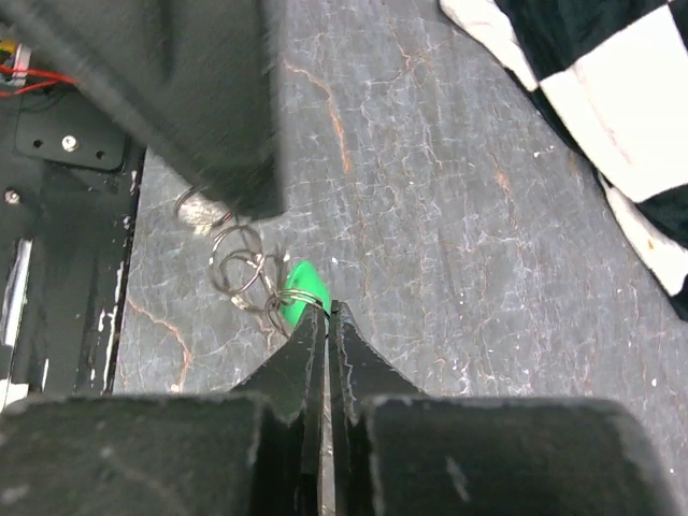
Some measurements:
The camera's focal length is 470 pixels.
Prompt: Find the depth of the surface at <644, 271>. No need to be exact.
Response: Around 0.53 m.

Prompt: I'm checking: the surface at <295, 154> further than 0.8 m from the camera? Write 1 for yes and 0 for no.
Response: 0

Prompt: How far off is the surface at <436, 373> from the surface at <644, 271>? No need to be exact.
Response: Around 0.29 m.

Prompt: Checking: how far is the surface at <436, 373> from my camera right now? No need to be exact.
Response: Maybe 0.42 m.

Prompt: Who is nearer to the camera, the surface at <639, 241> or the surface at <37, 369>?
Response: Looks like the surface at <37, 369>.

